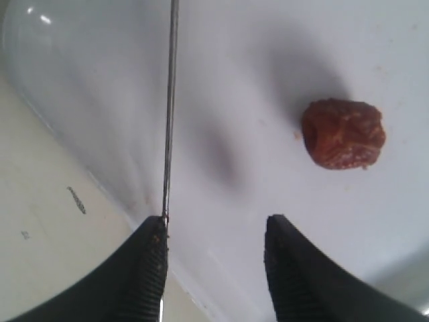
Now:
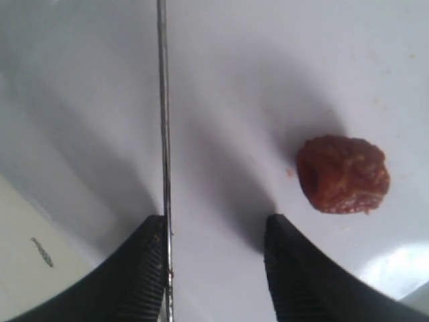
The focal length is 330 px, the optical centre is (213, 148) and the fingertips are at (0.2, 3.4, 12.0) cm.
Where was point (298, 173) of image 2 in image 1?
[303, 133]
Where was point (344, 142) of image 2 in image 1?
[344, 103]
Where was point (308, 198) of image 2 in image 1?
[310, 155]
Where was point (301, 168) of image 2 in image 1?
[305, 128]
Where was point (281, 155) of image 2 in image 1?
[289, 118]
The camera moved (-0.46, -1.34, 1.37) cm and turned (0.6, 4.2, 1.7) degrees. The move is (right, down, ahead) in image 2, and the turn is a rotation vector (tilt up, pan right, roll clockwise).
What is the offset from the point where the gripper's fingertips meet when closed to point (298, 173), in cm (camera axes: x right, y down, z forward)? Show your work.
Same point in image 1: (303, 133)
Lens distortion: small
Corrected for the turn = (303, 133) rotated by (-0.6, -4.2, -1.7) degrees = (277, 134)
Shift in y = 134 - 173 = -39 px
Pixels from centre = 134 - 148 = -14 px
Depth = (focal length * move down - pixels from centre * move ahead) / shift = (330 * (-1.34) - (-14) * 1.37) / (-39) = (-442.2 - (-19.18)) / (-39) = -423.02 / (-39) = 10.8 cm
Right of the camera = (x - centre x) * depth / focal length = (298 - 213) * 10.8 / 330 = 2.8 cm
Down from the camera = (y - centre y) * depth / focal length = (173 - 148) * 10.8 / 330 = 0.8 cm
Offset = (right, down, depth) - fingertips = (2.8, 0.8, 10.8) - (0.2, 3.4, 12.0) = (2.6, -2.6, -1.2) cm
Between the fingers? no
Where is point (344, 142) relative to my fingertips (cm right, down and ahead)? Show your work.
Same point in image 1: (344, 103)
Lens distortion: small
Corrected for the turn = (344, 103) rotated by (-0.6, -4.2, -1.7) degrees = (315, 104)
Shift in y = 104 - 142 = -38 px
Pixels from centre = 104 - 148 = -44 px
Depth = (focal length * move down - pixels from centre * move ahead) / shift = (330 * (-1.34) - (-44) * 1.37) / (-38) = (-442.2 - (-60.28)) / (-38) = -381.92 / (-38) = 10.1 cm
Right of the camera = (x - centre x) * depth / focal length = (344 - 213) * 10.1 / 330 = 4.0 cm
Down from the camera = (y - centre y) * depth / focal length = (142 - 148) * 10.1 / 330 = -0.2 cm
Offset = (right, down, depth) - fingertips = (4.0, -0.2, 10.1) - (0.2, 3.4, 12.0) = (3.8, -3.6, -1.9) cm
Between the fingers? no
